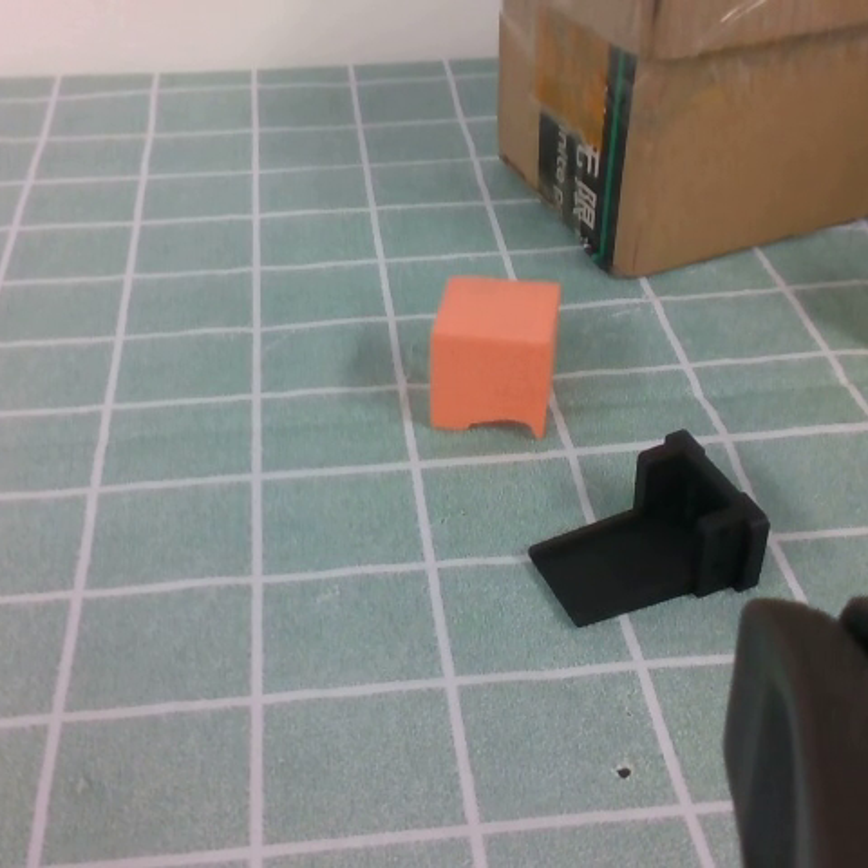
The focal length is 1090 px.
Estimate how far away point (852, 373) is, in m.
0.366
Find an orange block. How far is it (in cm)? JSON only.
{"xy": [492, 355], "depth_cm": 32.7}
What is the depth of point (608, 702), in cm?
27.0
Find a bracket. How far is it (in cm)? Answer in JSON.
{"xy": [655, 536], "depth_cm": 30.5}
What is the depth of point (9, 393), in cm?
37.0
